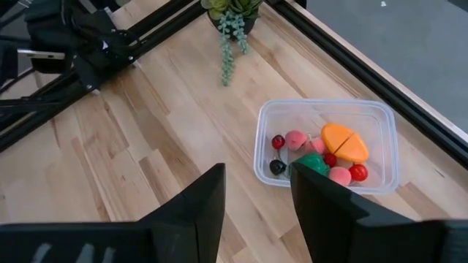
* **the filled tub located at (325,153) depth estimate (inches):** 14.3
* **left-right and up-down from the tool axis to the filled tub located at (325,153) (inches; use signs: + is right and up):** (4.8, -4.0)
